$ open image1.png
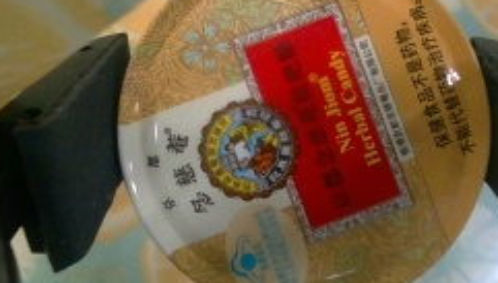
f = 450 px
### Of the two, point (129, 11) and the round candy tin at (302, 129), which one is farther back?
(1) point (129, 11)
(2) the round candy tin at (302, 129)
(1)

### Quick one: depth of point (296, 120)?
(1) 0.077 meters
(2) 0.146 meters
(1)

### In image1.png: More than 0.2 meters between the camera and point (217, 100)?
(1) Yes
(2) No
(2)

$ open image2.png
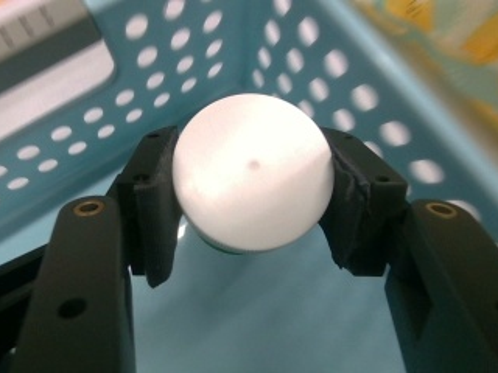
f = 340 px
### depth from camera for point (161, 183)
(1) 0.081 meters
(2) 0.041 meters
(1)

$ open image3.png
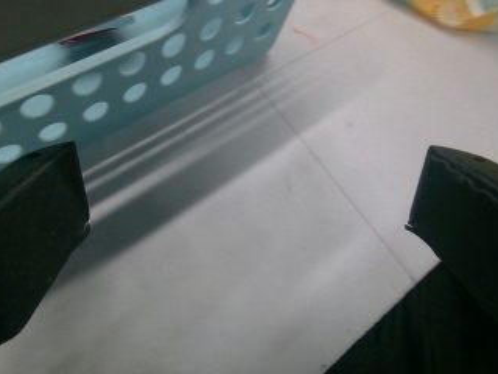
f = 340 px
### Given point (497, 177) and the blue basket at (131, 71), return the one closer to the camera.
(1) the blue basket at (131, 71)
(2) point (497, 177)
(2)

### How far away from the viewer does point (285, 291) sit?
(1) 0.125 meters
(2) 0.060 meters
(1)

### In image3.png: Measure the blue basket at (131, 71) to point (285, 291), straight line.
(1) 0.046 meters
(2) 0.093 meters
(2)

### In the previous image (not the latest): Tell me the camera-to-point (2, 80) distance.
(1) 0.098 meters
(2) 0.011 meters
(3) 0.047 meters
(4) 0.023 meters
(1)

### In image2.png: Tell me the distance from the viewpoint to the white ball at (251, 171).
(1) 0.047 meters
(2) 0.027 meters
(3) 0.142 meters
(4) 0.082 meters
(4)

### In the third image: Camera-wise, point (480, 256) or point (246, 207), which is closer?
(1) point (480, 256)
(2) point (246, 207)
(1)

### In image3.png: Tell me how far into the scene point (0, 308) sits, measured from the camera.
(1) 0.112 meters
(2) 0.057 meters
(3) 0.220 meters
(2)

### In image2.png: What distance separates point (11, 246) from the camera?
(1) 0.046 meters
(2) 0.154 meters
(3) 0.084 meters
(2)

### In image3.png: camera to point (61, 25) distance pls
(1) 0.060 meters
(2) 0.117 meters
(1)

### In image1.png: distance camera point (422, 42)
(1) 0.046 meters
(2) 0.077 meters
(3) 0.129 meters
(2)

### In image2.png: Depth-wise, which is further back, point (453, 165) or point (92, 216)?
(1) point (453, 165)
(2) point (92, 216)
(1)

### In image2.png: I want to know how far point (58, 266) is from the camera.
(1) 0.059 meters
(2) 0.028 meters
(1)

